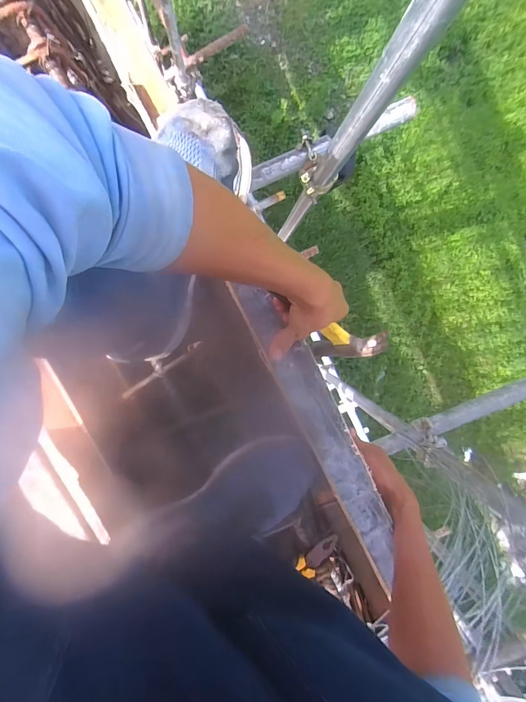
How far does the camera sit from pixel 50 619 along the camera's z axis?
25.1cm

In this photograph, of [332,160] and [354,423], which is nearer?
[332,160]

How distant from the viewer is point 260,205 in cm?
220.5

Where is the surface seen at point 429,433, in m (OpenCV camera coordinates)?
(0.430, 0.212, 0.953)

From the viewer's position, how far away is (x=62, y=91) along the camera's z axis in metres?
0.155

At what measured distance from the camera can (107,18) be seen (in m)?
0.424

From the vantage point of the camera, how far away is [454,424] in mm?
952

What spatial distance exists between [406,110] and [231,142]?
2.354 feet

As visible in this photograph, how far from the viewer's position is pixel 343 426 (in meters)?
0.472

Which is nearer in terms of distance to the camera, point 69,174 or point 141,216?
point 69,174

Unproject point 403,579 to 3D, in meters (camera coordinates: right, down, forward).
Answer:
(0.169, 0.274, 0.443)

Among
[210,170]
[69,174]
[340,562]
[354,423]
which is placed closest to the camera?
[69,174]

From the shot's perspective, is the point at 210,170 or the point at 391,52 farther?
the point at 391,52

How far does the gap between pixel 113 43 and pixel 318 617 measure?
2.030 ft

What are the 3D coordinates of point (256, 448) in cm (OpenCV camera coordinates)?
(-1.0, 14.6, 55.1)

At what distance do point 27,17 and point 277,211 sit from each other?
1.992 meters

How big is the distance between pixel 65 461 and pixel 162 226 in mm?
443

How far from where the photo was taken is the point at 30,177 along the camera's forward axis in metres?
0.116

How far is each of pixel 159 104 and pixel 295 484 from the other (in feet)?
1.724

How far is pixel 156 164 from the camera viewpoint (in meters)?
0.179

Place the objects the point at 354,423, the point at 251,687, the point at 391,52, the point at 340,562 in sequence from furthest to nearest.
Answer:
the point at 354,423 → the point at 340,562 → the point at 391,52 → the point at 251,687

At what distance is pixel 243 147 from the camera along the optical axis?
1.192 ft

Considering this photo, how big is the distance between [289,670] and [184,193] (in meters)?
0.290
